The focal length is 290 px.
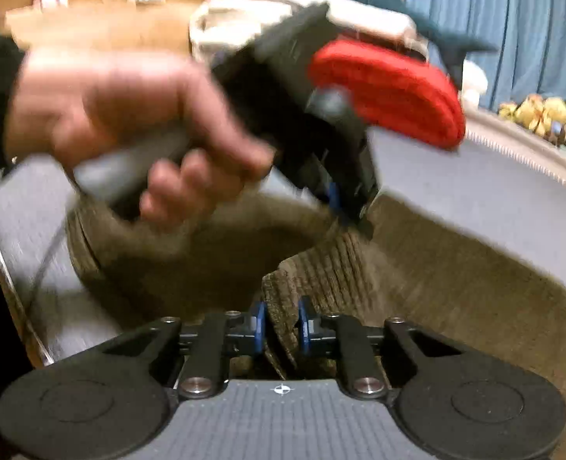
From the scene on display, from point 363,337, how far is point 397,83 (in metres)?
0.874

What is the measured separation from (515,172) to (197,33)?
145.0cm

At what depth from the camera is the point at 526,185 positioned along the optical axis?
735 millimetres

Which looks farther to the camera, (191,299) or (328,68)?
(328,68)

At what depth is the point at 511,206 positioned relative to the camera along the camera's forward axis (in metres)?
0.555

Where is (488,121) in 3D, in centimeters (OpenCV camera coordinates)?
(100.5, -53.3, 109.4)

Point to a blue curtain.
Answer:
[519, 28]

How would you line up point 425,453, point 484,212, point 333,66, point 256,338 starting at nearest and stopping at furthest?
point 425,453 → point 256,338 → point 484,212 → point 333,66

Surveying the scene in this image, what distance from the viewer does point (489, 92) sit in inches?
55.60

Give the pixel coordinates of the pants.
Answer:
(442, 278)

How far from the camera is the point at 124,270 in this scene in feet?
0.819

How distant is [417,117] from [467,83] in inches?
27.32

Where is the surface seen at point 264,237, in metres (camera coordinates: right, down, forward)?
(-0.019, 0.007, 0.301)

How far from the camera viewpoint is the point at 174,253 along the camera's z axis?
0.890 ft

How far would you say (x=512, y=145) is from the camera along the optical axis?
1.062m

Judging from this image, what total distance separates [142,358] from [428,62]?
3.666 feet

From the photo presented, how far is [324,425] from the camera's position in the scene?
45mm

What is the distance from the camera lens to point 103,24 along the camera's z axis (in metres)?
0.736
